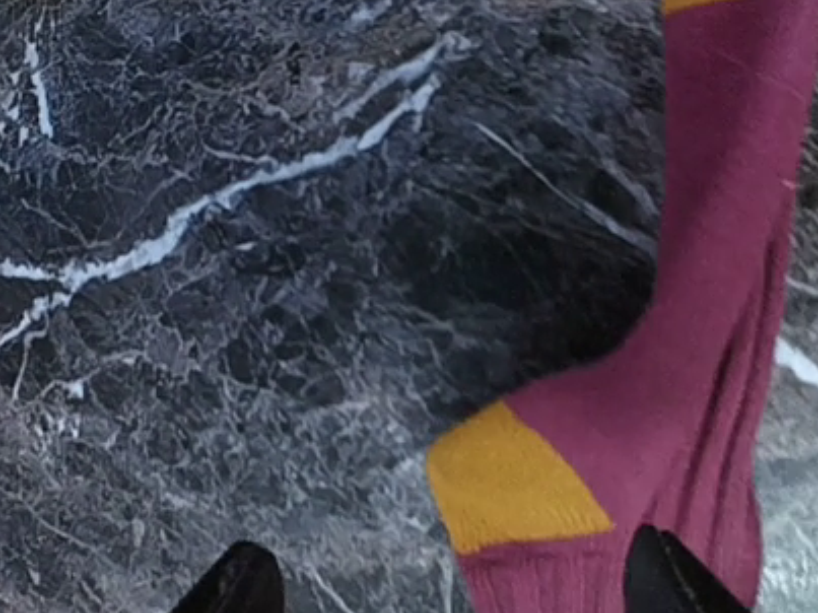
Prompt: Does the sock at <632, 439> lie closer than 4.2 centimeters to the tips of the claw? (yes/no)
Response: no

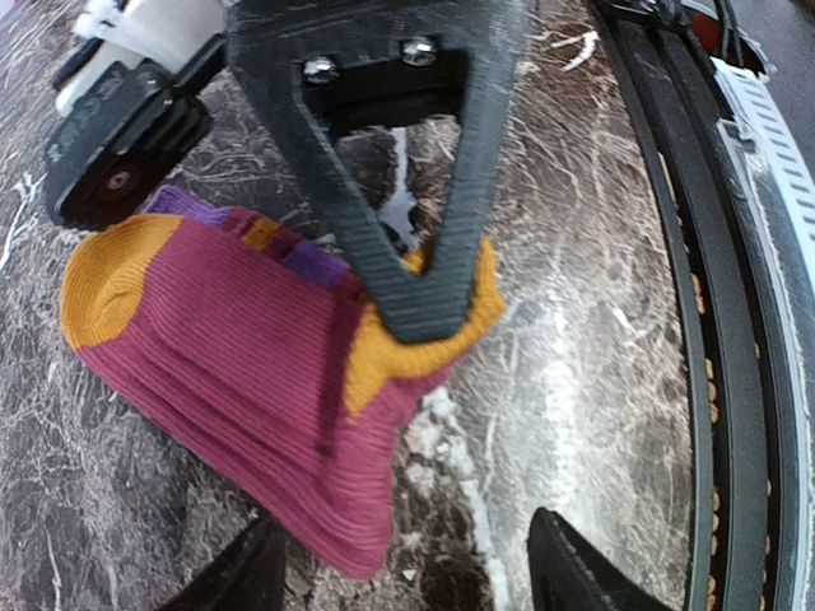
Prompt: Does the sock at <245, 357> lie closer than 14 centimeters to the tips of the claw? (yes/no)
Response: yes

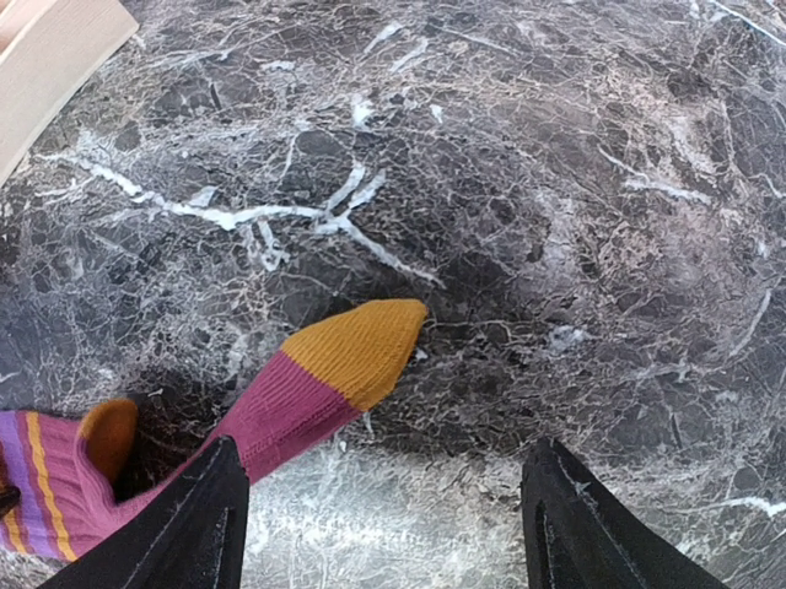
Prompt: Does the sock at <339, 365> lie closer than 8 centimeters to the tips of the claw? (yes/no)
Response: yes

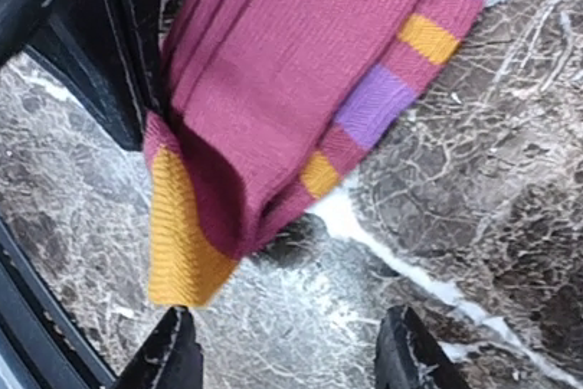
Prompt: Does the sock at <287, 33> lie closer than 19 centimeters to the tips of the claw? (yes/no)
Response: yes

